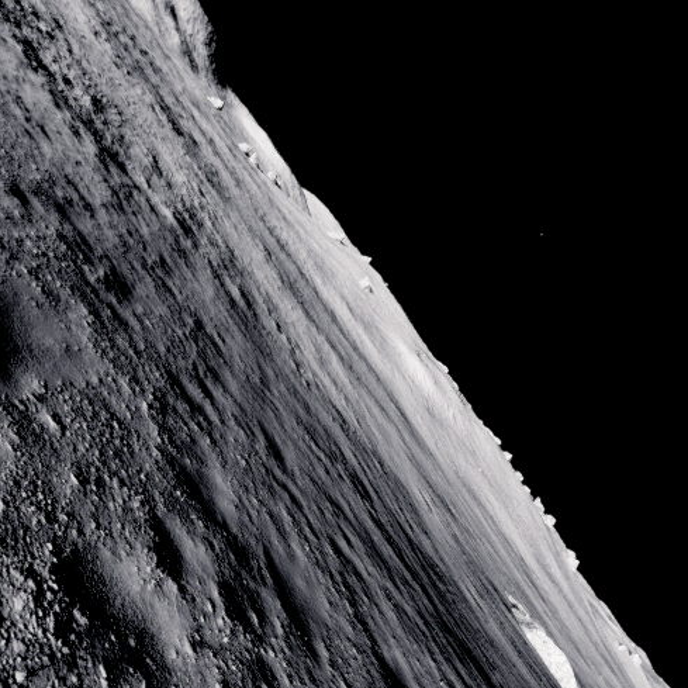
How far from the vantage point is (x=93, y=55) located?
23.5 metres

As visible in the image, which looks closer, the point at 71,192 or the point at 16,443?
the point at 16,443

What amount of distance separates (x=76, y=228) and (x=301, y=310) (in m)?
24.5

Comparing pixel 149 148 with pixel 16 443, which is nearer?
pixel 16 443

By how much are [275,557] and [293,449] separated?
4.68 meters

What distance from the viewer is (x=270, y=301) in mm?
23735

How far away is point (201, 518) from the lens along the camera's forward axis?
4675mm

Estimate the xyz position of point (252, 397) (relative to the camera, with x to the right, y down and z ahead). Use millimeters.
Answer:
(-2132, 1228, 10254)

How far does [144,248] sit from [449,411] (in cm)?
7153

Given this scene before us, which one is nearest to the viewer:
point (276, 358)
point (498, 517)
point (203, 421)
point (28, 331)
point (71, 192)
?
point (28, 331)

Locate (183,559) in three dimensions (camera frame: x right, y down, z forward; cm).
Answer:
(-143, 191, 392)

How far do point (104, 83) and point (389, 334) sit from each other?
207 ft

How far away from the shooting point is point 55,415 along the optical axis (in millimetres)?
3698

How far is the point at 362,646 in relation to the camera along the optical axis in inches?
238

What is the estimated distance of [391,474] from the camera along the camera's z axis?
73.6 feet

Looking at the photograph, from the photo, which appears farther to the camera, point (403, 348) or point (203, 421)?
point (403, 348)

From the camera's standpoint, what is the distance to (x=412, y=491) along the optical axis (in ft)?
81.9

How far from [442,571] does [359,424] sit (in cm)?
866

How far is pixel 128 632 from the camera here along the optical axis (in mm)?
2879

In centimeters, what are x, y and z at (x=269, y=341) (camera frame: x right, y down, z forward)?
(-301, -12, 1771)

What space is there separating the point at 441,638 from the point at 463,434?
70609 millimetres

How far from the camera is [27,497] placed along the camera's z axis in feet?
9.43

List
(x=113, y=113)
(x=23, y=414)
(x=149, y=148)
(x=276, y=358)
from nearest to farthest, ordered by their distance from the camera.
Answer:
(x=23, y=414)
(x=276, y=358)
(x=113, y=113)
(x=149, y=148)
